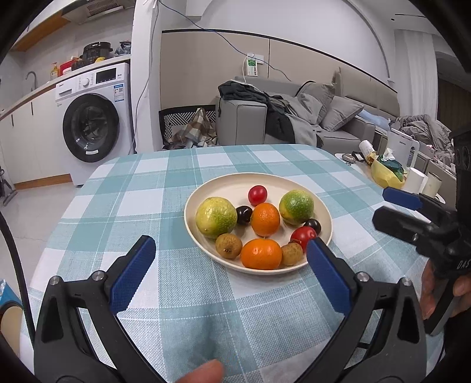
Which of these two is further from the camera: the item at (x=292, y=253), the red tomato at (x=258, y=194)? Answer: the red tomato
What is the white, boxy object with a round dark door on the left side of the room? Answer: It is a front-loading washing machine.
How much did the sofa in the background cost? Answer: The photo can't tell us what the sofa cost.
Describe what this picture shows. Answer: A round dish of assorted fruit-like items sits on a table with a blue and white checked cover, with dark gripper fingers around it and a room with a washing machine and a grey sofa behind.
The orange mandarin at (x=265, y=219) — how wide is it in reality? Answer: 1.4 inches
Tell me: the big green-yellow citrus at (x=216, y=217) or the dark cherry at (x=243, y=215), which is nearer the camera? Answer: the big green-yellow citrus
